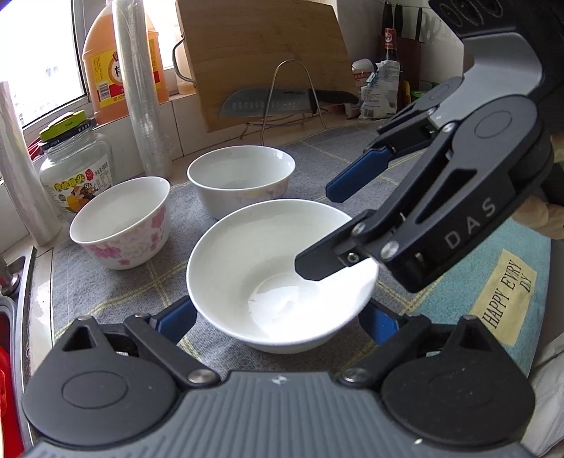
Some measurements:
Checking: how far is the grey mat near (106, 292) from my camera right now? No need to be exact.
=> ~8 inches
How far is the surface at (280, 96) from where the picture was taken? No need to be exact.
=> ~15 inches
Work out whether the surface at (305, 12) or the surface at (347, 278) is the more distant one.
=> the surface at (305, 12)
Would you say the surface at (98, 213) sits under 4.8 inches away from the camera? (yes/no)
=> no
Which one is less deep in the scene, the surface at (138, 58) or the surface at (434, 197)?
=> the surface at (434, 197)
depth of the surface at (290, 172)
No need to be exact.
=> ~9 inches
